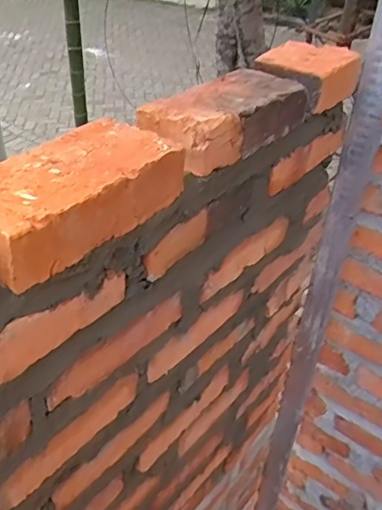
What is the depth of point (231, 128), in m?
0.45
